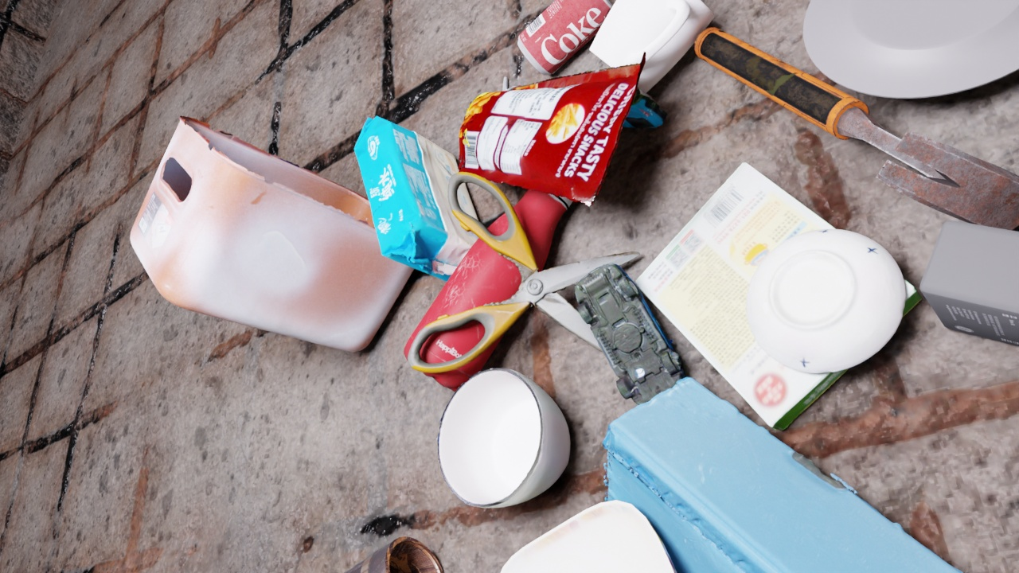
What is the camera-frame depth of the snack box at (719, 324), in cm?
54.9
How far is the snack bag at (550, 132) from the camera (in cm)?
67.0
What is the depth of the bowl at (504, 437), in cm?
62.8
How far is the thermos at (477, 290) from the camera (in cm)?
69.6
